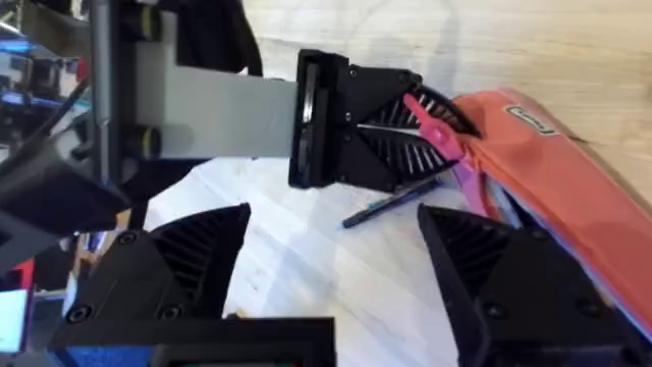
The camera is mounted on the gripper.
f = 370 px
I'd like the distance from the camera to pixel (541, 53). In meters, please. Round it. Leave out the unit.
0.30
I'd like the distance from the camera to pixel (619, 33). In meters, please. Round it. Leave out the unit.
0.27
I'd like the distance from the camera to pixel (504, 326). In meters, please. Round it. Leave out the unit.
0.10
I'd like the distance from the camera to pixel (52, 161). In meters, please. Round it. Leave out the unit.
0.24
